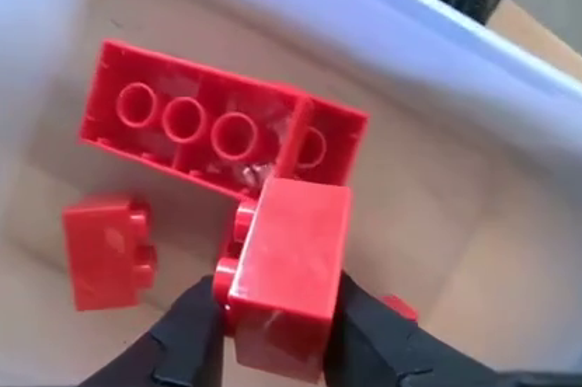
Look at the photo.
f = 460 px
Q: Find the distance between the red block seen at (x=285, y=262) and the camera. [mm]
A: 86
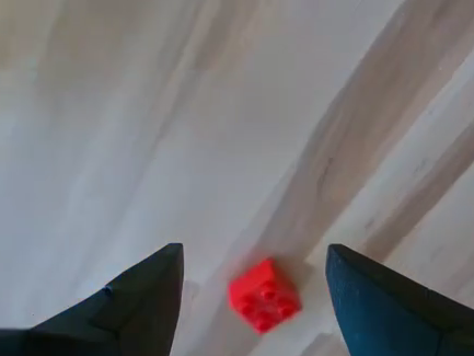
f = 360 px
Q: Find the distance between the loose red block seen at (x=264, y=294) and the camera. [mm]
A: 201
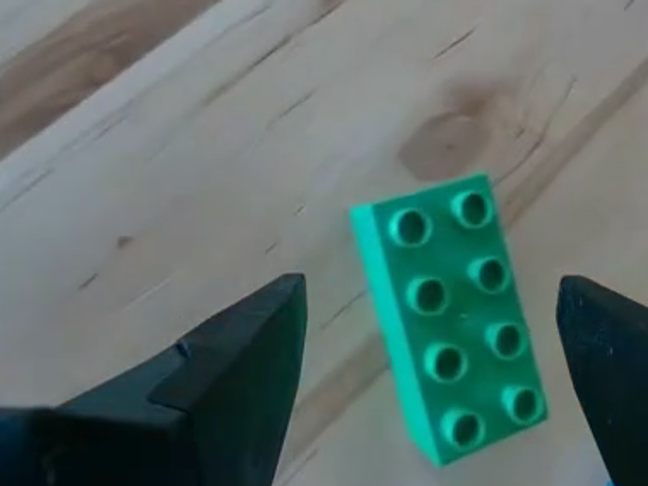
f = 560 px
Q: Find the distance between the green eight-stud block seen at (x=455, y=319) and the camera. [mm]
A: 129
